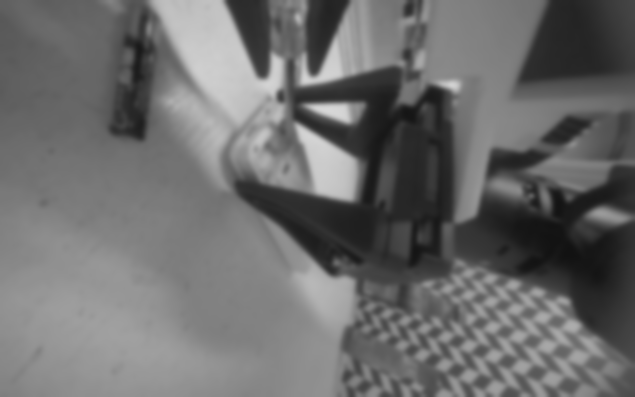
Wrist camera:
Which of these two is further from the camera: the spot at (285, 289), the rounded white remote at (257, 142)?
The spot at (285, 289).

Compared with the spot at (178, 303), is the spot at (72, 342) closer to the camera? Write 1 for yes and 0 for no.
1

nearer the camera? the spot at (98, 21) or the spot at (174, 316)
The spot at (98, 21).

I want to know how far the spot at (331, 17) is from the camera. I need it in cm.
The camera is 6.2 centimeters from the spot at (331, 17).

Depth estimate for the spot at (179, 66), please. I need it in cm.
Close to 9.5 centimeters.

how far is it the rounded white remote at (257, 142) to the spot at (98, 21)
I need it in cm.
7.5 centimeters

